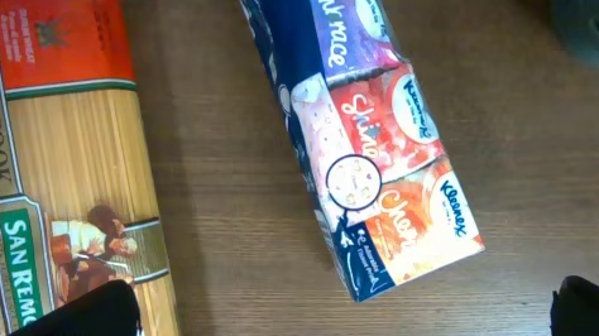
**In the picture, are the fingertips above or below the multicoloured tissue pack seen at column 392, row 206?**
Below.

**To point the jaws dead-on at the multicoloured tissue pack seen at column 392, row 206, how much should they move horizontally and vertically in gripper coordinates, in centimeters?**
Right by 1.9cm; down by 3.7cm.

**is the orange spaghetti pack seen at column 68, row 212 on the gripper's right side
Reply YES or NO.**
NO.

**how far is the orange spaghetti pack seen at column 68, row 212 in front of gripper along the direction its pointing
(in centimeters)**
10.2cm.

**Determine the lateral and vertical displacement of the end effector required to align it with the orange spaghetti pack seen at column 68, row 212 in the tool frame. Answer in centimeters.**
Left by 14.5cm; down by 4.4cm.

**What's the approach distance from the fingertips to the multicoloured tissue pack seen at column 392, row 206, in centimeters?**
9.9cm.

